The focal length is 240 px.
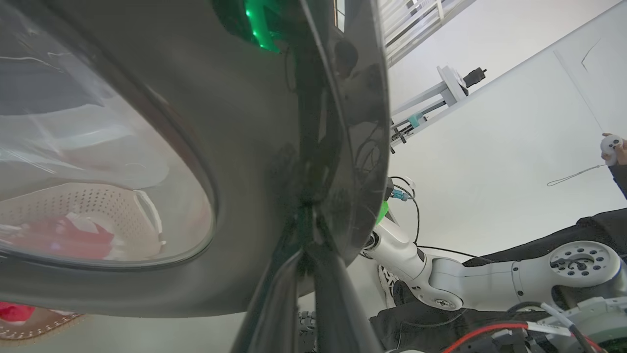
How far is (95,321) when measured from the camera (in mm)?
425

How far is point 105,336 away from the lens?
42.5 cm
